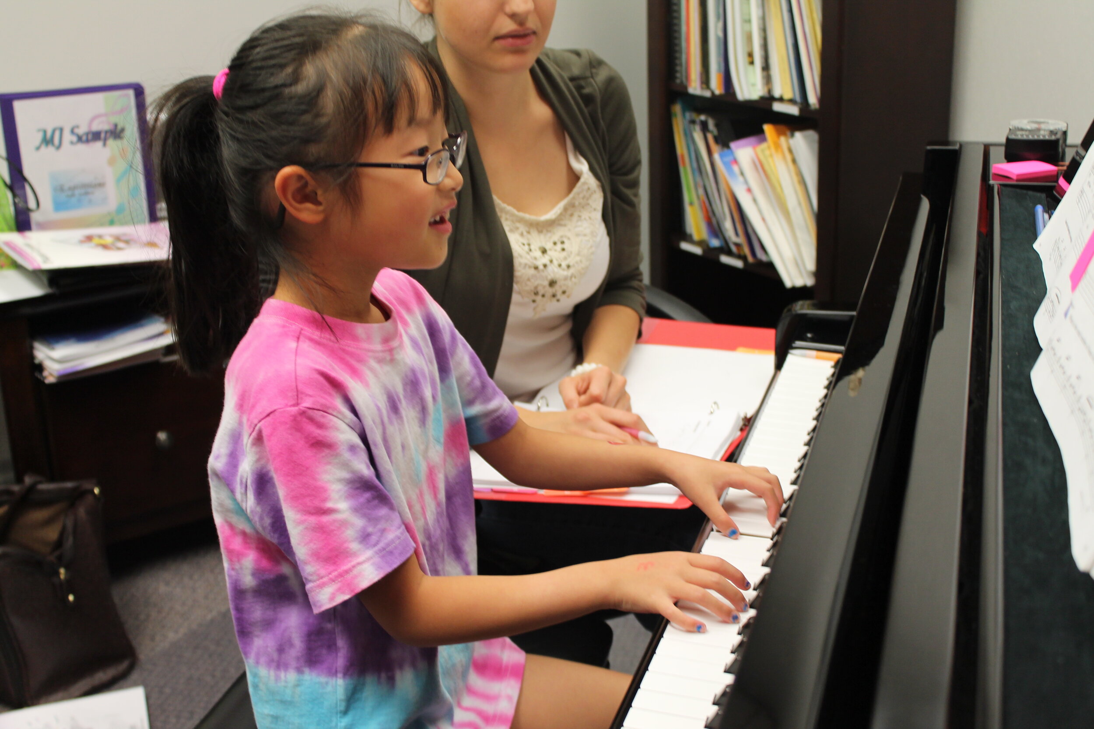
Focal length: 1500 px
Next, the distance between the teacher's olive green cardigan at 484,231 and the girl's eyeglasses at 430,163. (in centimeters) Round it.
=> 39 cm
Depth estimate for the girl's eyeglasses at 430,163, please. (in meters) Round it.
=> 1.14 m
